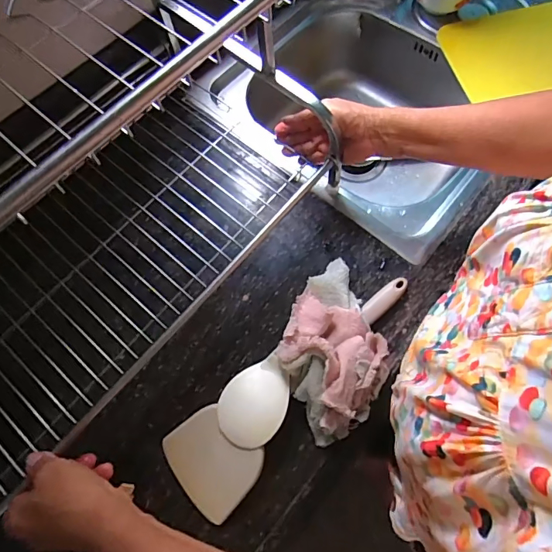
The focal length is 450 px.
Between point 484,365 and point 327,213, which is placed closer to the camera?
point 484,365

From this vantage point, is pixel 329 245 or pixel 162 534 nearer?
pixel 162 534

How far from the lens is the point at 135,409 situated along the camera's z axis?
1.678ft

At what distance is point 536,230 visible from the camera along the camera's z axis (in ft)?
0.91

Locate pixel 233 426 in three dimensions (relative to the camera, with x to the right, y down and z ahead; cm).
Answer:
(-4.2, 14.7, 47.3)

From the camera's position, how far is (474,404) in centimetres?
26.2

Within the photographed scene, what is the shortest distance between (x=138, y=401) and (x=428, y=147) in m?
0.41

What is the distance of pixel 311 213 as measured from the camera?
0.58m

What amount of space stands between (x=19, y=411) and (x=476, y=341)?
435 millimetres

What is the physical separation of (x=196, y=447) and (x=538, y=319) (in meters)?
0.36

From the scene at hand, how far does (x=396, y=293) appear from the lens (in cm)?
52.5

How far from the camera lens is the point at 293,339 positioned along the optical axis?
47.8 centimetres

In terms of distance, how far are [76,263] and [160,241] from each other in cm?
9.5

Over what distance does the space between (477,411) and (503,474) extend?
3.4 centimetres

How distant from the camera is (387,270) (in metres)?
0.55

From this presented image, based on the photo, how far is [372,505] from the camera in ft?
3.53

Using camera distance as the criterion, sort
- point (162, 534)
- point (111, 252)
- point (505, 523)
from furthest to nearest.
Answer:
point (111, 252) → point (162, 534) → point (505, 523)

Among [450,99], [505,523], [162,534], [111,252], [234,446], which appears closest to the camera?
[505,523]

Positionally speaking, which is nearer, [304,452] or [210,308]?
[304,452]

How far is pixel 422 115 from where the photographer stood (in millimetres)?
439

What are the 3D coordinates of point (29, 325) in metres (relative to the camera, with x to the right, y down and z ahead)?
(-0.264, 0.048, 0.500)

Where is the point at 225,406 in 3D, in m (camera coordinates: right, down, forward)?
(-0.050, 0.129, 0.478)

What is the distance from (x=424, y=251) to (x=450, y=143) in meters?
0.16
